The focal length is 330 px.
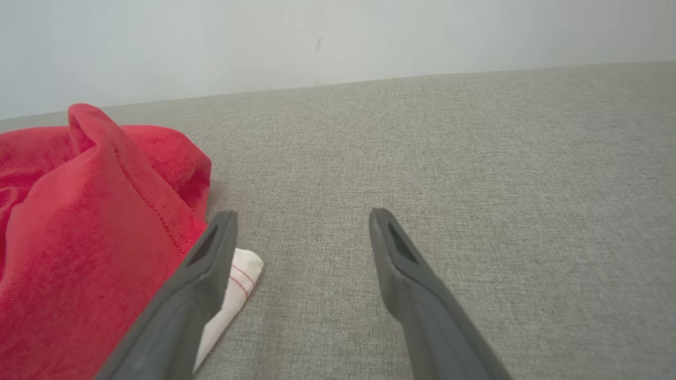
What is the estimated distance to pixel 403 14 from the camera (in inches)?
18.35

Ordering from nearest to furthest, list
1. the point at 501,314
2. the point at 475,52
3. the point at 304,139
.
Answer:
1. the point at 501,314
2. the point at 304,139
3. the point at 475,52

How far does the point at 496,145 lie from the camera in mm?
225

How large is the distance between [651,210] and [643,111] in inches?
4.46

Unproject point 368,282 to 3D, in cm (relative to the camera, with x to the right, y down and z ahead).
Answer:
(1.4, 4.3, 15.4)

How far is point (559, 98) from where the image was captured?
0.269 meters

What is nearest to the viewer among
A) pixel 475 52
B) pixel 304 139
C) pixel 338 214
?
pixel 338 214

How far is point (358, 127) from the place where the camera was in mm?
265

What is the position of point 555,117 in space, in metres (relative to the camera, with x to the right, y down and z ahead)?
(0.154, -0.051, 0.244)

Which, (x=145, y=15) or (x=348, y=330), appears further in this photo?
(x=145, y=15)

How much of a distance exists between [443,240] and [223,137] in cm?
20.1

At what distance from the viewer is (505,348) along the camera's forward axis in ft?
0.415

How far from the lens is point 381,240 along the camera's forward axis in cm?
9.6

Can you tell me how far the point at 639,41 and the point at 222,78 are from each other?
23.34 inches

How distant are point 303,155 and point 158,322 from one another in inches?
7.30

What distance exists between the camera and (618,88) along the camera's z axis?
272mm

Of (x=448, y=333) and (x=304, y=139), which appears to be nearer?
(x=448, y=333)

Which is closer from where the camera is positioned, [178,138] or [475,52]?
[178,138]

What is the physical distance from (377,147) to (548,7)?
14.77 inches

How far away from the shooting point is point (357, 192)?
0.664 ft

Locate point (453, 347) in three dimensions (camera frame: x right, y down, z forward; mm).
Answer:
(23, 31, 64)

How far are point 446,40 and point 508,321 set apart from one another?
17.33 inches

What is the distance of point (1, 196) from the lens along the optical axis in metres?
0.170
